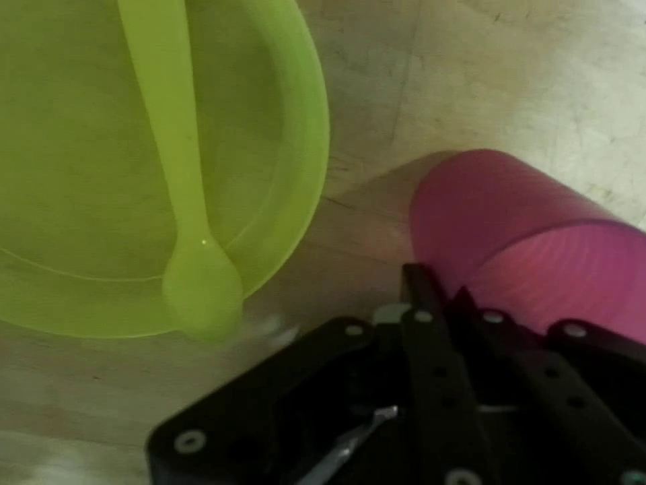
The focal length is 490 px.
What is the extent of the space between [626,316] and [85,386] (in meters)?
0.257

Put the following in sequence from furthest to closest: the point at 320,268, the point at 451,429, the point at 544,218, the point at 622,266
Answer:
the point at 320,268
the point at 622,266
the point at 544,218
the point at 451,429

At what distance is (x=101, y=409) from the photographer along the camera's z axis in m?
0.275

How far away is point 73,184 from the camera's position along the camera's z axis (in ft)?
0.688

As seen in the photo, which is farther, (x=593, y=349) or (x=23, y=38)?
(x=23, y=38)

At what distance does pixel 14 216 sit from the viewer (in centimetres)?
21.5

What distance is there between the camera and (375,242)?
9.34 inches

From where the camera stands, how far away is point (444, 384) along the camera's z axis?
9.3cm

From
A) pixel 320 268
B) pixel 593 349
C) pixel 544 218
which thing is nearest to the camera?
pixel 593 349

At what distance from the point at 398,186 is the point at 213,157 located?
0.082 meters

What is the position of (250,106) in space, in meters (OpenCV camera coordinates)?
(-0.029, -0.055, 0.200)

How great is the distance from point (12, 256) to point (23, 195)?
0.102 feet

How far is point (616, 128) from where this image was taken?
219 mm

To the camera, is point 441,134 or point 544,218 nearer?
point 544,218

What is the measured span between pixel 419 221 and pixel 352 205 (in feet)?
0.130

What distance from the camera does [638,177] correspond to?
0.232 meters

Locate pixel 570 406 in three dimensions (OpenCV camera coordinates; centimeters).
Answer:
(4.4, 2.9, 8.7)

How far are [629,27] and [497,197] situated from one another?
10.7 centimetres

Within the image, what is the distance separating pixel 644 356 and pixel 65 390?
0.267 m

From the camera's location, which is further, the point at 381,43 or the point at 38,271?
the point at 38,271

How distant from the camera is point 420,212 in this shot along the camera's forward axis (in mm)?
199

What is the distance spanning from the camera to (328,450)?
4.45 inches

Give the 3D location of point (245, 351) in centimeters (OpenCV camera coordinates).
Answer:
(-4.1, 5.8, 26.4)
